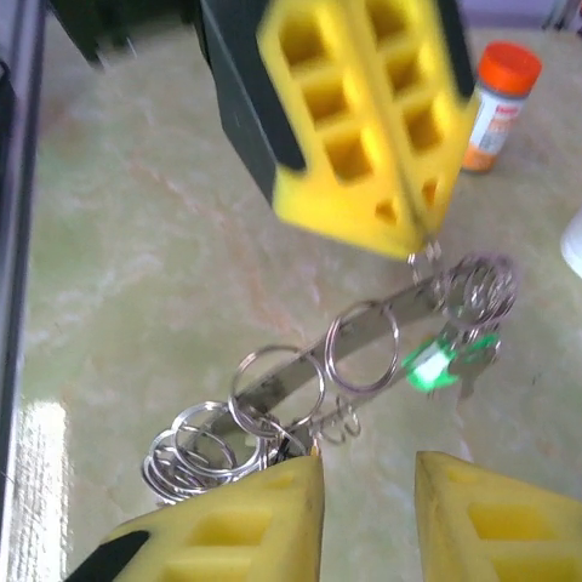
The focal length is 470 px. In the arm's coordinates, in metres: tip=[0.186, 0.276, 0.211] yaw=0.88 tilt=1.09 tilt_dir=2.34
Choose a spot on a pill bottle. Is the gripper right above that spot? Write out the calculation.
Pill bottle: pixel (509, 69)
Spot straight below the gripper: below the image
Offset right in the image ~ 0.142 m
Offset up in the image ~ 0.349 m
Image right, in the arm's axes = (cos(yaw), sin(yaw)) = (cos(0.88), sin(0.88)) = (0.637, 0.771)
Image up, in the arm's axes = (-sin(yaw), cos(yaw)) = (-0.771, 0.637)
Move = offset right * image right + offset up * image up = 0.142 * (0.637, 0.771) + 0.349 * (-0.771, 0.637) = (-0.179, 0.332) m
New position = tip + move = (0.186, 0.276) + (-0.179, 0.332) = (0.007, 0.608) m
Length of the move = sqrt((-0.179)**2 + 0.332**2) = 0.377 m
Lined up (within 0.02 m)? 0.377 >= 0.02, so no
